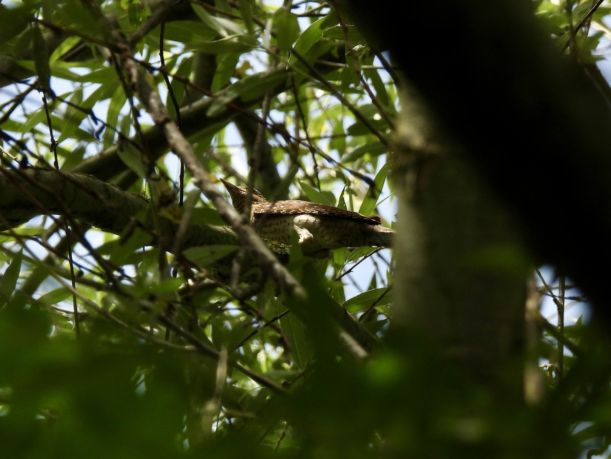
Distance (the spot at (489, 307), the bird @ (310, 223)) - 40.0 cm
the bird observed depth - 73.9 cm
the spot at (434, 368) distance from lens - 33.8 cm
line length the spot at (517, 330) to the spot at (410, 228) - 5.6 cm
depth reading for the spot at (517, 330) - 34.7 cm
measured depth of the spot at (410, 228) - 35.5 cm
